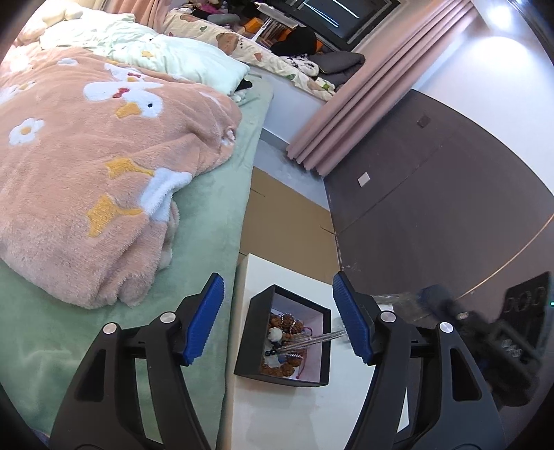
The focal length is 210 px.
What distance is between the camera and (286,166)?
1.663m

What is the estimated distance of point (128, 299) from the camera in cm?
18.4

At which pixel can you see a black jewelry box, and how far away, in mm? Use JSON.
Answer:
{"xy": [282, 338], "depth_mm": 247}

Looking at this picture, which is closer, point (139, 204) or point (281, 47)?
point (139, 204)

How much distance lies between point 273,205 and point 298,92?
36.78 inches

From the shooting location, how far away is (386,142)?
1.339 m

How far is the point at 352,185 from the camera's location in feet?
4.968

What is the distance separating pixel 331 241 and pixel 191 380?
1.294m

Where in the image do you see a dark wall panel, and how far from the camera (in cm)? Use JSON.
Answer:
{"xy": [433, 190], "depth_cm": 87.9}

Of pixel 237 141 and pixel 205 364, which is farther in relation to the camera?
pixel 237 141

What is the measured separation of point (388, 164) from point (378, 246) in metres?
0.576

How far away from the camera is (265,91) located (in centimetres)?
108.4

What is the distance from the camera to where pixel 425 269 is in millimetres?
770

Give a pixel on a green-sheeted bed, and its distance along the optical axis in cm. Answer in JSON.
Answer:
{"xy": [208, 215], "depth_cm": 34.4}

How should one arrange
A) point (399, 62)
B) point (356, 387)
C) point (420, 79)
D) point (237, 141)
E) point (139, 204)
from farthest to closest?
point (420, 79), point (399, 62), point (237, 141), point (356, 387), point (139, 204)

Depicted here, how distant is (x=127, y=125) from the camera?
0.761 feet

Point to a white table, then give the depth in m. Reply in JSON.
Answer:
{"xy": [287, 273], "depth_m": 0.368}

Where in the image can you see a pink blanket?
(87,173)

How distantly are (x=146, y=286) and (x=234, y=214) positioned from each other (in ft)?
0.728

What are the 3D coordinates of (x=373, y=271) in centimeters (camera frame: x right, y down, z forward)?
(51.1, 26.5, 103.2)

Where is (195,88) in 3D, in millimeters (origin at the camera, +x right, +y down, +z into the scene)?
(-224, -366, 470)

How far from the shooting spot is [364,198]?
4.422 ft
